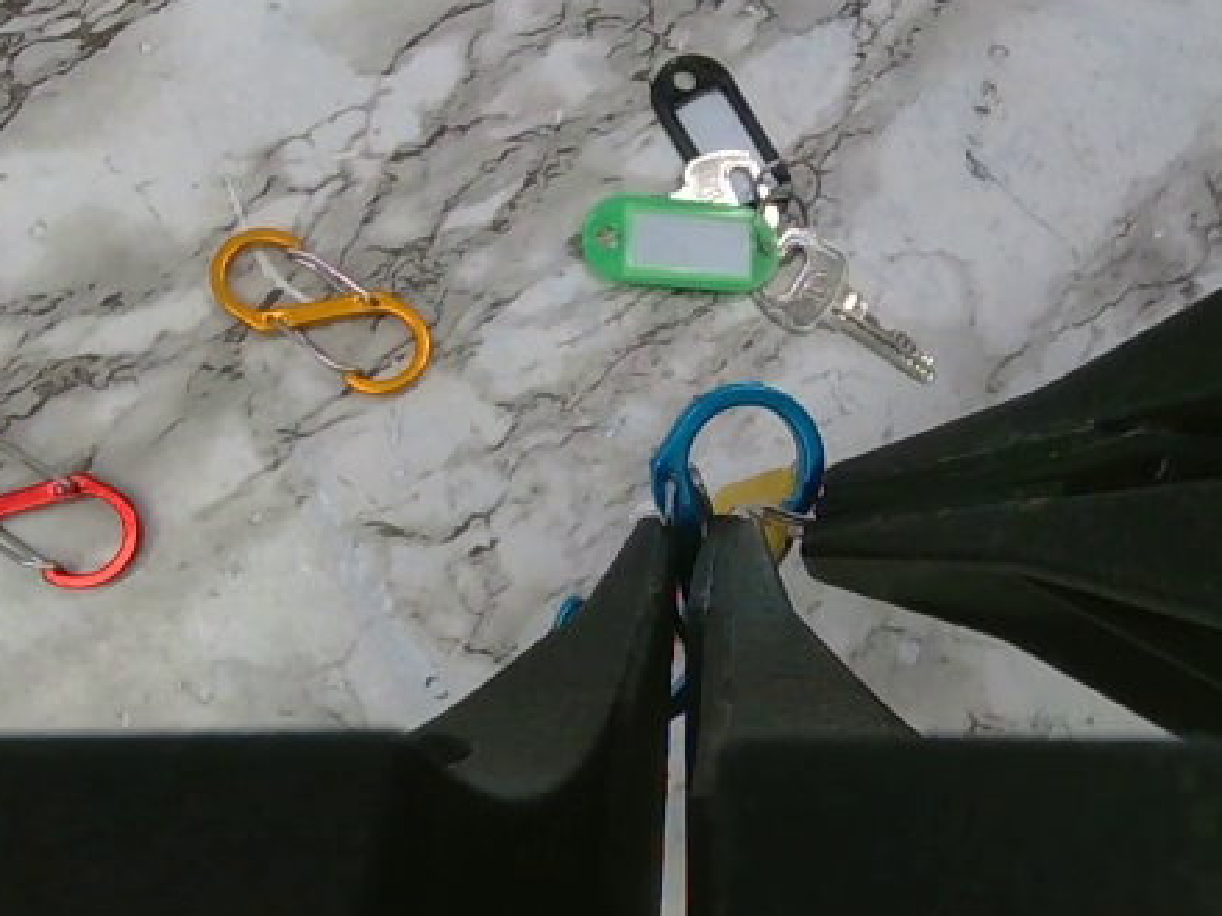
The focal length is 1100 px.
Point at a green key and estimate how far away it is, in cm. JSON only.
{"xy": [641, 240], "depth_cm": 26.6}
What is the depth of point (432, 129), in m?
0.262
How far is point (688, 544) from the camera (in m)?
0.133
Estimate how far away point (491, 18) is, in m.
0.270
